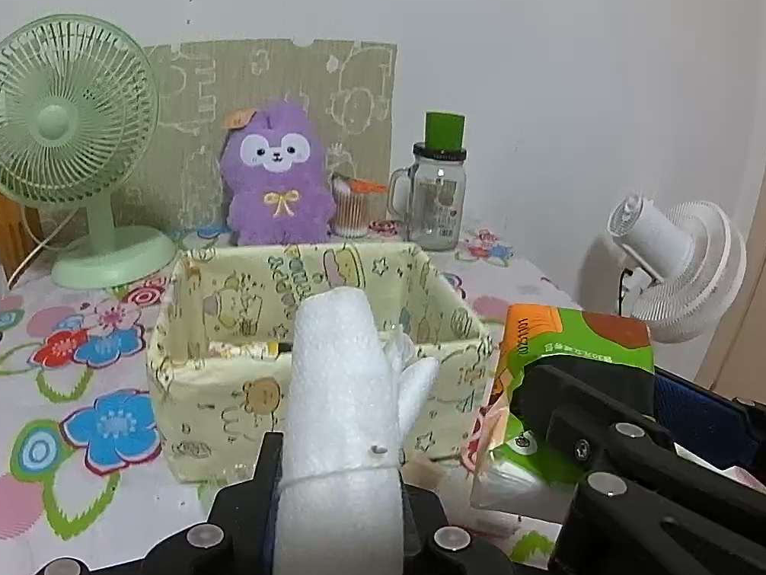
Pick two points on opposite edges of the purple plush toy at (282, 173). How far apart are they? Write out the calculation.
Physical size ≈ 13.7 cm
Edges: (222, 181), (325, 168)
Apparent size = sqrt((325 - 222)^2 + (181 - 168)^2) = 104 px
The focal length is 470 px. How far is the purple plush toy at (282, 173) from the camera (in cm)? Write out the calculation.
Depth = focal length * physical size / apparent size = 470 * 13.7 / 104 = 61.9 cm
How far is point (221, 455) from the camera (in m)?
0.263
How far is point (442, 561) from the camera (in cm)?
7.0
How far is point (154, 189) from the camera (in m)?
0.656
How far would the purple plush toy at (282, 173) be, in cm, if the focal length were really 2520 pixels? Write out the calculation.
Depth = focal length * physical size / apparent size = 2520 * 13.7 / 104 = 332.0 cm
